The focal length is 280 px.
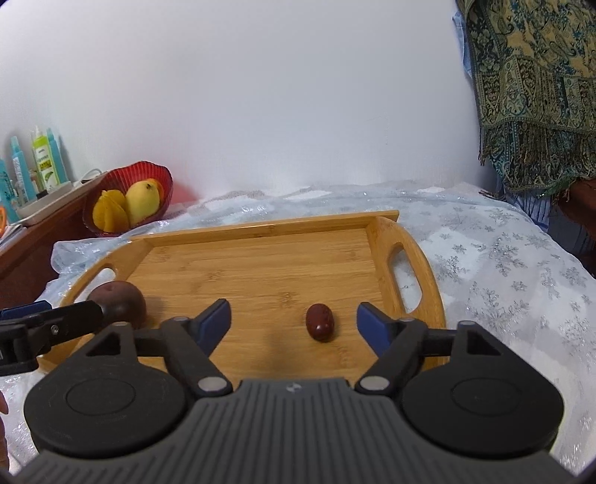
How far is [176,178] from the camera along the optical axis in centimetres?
65.1

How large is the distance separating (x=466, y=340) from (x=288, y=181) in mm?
596

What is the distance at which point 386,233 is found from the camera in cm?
28.0

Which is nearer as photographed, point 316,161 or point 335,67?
point 335,67

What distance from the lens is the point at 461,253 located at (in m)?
0.271

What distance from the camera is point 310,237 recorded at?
0.333 m

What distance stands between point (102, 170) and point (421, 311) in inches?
33.08

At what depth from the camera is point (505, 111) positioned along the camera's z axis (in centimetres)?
38.4

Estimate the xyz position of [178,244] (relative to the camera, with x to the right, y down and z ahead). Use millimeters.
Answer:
(-166, 9, 372)

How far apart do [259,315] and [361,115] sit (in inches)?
19.47

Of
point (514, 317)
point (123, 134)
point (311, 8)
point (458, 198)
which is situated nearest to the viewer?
point (514, 317)

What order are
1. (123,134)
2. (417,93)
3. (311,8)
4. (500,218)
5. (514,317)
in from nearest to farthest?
(514,317), (500,218), (311,8), (417,93), (123,134)

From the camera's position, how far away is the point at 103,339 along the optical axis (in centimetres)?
7.0

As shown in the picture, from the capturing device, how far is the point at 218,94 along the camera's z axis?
547mm

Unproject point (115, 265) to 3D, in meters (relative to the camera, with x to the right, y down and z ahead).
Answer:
(-0.239, 0.036, 0.311)

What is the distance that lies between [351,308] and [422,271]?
66 millimetres

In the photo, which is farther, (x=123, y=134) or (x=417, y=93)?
(x=123, y=134)

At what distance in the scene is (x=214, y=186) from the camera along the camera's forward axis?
658 millimetres

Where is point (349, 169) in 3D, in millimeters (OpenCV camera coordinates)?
(124, -157, 614)

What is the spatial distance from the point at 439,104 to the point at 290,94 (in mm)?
337

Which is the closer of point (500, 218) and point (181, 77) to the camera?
point (500, 218)

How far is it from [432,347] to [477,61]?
2.102 feet

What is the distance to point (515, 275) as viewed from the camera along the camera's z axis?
0.223 m
